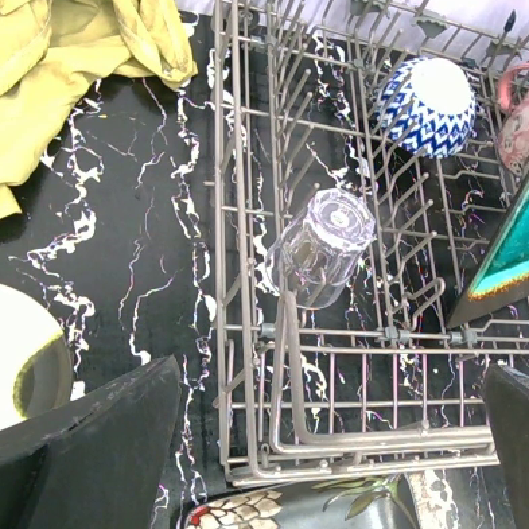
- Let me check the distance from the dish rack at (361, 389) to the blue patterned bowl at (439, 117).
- 28 centimetres
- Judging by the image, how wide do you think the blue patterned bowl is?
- 10 centimetres
